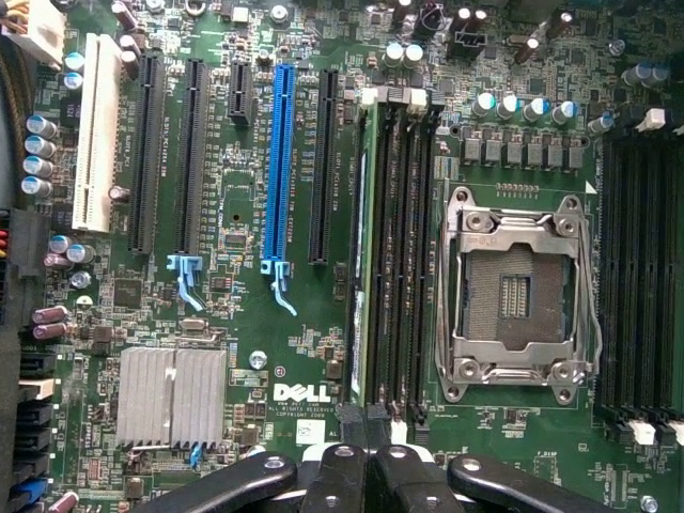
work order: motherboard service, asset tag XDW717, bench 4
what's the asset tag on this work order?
XDW717
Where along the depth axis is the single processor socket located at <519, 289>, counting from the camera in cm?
20.5 centimetres
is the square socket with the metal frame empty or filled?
it's empty, with the bare contacts showing in the middle.
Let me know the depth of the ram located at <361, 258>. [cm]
18.6 centimetres
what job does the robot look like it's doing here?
it seems to be fitting or removing a memory stick on a computer motherboard.
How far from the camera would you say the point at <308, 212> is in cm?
20.2 centimetres
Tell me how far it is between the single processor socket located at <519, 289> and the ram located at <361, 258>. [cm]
8.2 centimetres
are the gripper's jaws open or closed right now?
closed, or nearly so
